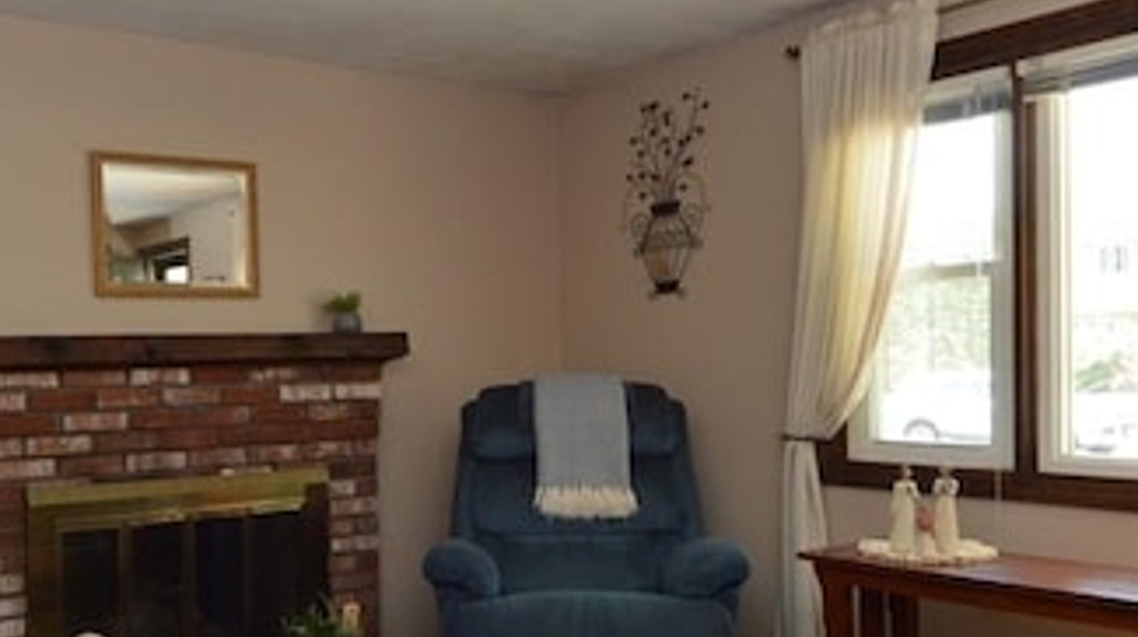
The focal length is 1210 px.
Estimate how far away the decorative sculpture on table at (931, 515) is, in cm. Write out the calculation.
Endpoints: (858, 544), (999, 554)
Actual size ≈ 38.7 cm
Size in the image = √((999 − 858)² + (554 − 544)²) = 141 px
Depth = focal length × actual size ÷ size in the image = 1210 × 38.7 ÷ 141 = 332.1 cm
